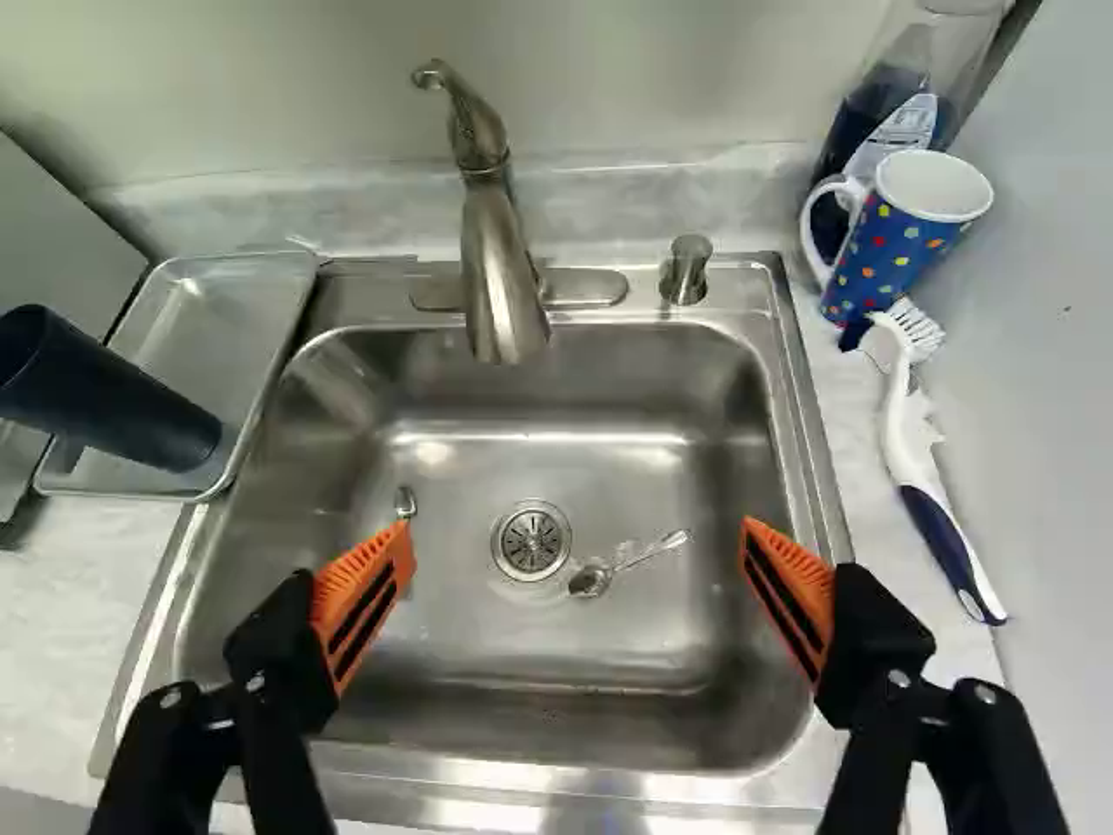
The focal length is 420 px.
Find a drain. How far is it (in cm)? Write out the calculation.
Location: (531, 540)
Opposite edges: (503, 571), (560, 513)
Size in the image = sqrt((560 - 503)**2 + (571 - 513)**2) = 81 px
Real size ~ 11.3 cm
Distance = focal length * real size / size in the image = 420 * 11.3 / 81 = 58.6 cm
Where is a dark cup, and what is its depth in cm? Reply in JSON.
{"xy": [122, 416], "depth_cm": 35.0}
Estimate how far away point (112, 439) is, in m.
0.355
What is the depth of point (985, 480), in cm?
33.2
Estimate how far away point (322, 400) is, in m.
0.525
